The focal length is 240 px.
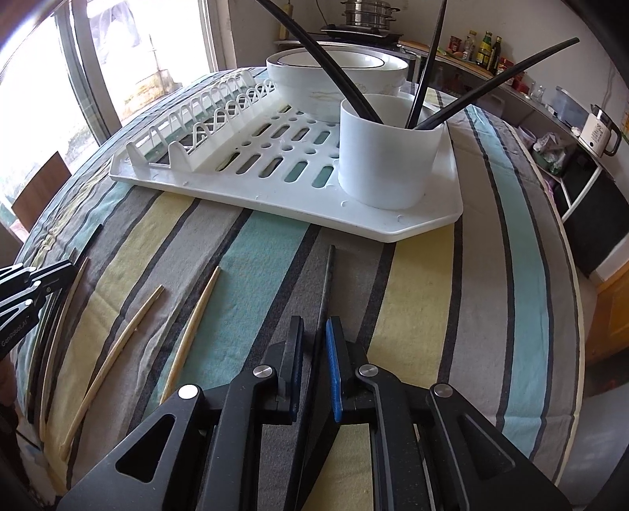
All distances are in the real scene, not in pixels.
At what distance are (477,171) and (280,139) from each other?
0.211 m

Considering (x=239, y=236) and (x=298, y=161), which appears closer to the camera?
(x=239, y=236)

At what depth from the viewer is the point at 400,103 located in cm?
13.9

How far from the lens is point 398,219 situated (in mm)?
145

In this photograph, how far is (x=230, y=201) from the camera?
0.535 feet

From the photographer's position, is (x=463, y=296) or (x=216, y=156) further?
(x=216, y=156)

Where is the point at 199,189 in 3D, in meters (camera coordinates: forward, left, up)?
(0.168, 0.088, 0.058)

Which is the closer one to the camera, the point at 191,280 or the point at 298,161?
the point at 191,280

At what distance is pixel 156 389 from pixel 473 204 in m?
0.276

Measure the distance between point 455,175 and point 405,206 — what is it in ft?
0.218

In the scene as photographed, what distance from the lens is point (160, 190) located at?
0.191 metres

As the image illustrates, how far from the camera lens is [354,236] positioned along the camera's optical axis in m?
0.158

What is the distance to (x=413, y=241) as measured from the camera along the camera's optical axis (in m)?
0.156

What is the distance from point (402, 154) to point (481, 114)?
1.290ft

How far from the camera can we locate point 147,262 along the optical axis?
0.492 ft

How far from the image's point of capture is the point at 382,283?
5.53 inches

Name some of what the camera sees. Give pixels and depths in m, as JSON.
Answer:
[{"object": "white utensil cup", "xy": [387, 153], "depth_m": 0.120}, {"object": "white drying rack", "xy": [417, 224], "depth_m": 0.141}]

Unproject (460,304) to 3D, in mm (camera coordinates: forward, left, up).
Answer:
(132, -94, -26)
